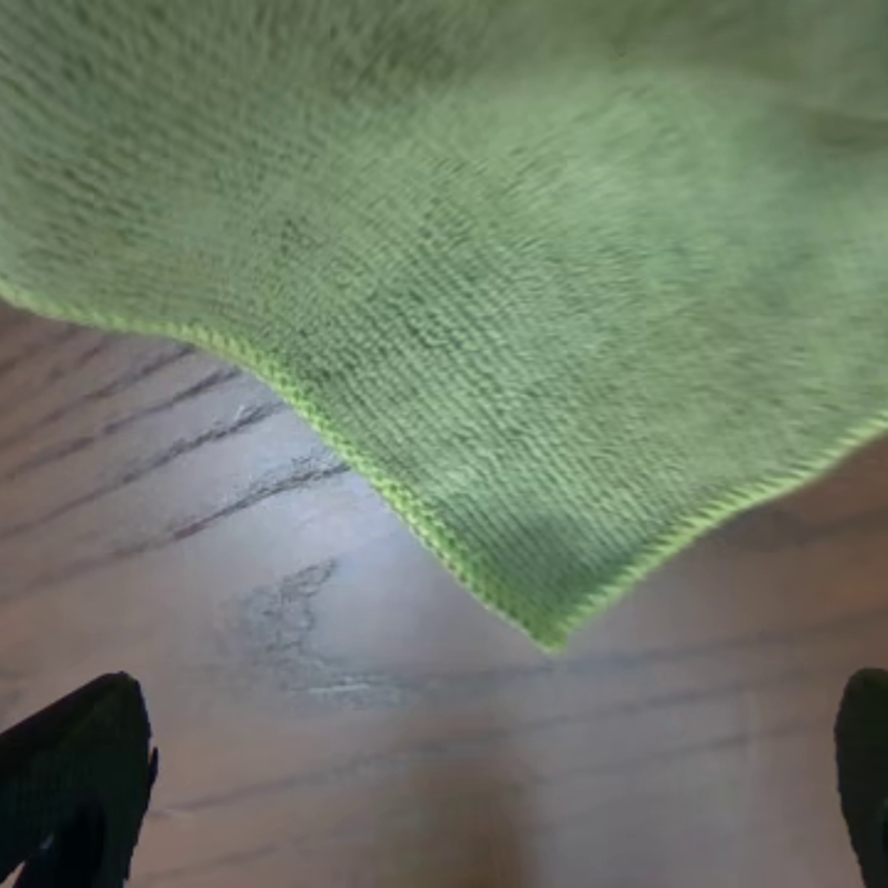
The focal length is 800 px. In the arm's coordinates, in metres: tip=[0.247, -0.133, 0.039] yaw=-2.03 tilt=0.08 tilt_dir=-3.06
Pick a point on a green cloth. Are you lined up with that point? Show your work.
Green cloth: at (612, 245)
Where the gripper would land: (471, 524)
Gap right in the image ≈ 0.021 m
Gap up in the image ≈ 0.046 m
Image right, in the arm's axes = (cos(yaw), sin(yaw)) = (cos(-2.03), sin(-2.03)) = (-0.443, -0.896)
Image up, in the arm's axes = (-sin(yaw), cos(yaw)) = (0.896, -0.443)
Move = gap right · image right + gap up · image up = 0.021 · (-0.443, -0.896) + 0.046 · (0.896, -0.443) = (0.032, -0.039) m
Target = tip + move = (0.247, -0.133) + (0.032, -0.039) = (0.279, -0.172) m
Length of the move = √(0.032² + (-0.039)²) = 0.050 m
Lined up (within 0.02 m)? 0.050 ≥ 0.02, so no
